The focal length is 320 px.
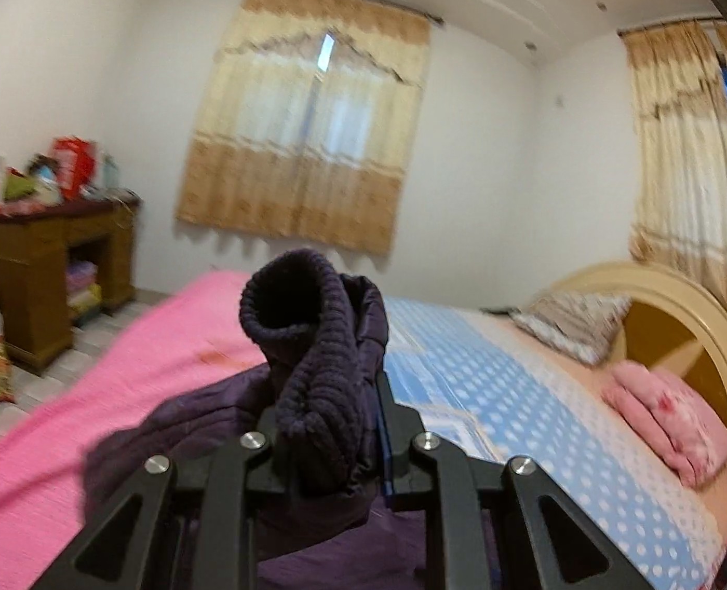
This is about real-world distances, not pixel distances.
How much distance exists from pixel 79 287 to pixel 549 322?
8.237 ft

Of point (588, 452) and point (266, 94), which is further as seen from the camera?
point (266, 94)

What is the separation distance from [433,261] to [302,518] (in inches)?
92.27

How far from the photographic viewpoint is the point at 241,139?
5.900 ft

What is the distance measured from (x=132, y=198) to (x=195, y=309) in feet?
4.892

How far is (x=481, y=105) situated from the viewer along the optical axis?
204.6 cm

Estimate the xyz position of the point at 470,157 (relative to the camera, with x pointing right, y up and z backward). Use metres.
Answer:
(0.826, 1.036, -2.162)

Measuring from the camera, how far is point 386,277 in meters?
2.298

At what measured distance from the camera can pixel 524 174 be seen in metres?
2.270

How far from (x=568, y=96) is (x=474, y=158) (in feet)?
3.184

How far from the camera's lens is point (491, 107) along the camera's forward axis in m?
2.062

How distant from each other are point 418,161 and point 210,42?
1.786 meters

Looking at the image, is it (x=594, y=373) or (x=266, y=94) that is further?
(x=266, y=94)

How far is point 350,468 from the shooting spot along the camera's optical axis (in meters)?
0.077

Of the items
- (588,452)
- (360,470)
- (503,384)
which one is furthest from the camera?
(503,384)

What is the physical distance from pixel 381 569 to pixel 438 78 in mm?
2606

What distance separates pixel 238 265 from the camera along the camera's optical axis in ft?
6.843

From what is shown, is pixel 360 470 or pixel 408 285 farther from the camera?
pixel 408 285

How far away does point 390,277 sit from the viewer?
230.6 cm

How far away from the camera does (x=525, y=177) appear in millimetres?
2278

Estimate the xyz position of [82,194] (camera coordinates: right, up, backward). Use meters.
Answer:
(-1.668, 0.627, -1.286)

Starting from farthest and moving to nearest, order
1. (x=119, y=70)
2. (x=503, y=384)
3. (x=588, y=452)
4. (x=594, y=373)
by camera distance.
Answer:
(x=119, y=70) > (x=594, y=373) > (x=503, y=384) > (x=588, y=452)

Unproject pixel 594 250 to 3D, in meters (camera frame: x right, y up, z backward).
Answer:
(1.383, 0.268, -1.523)
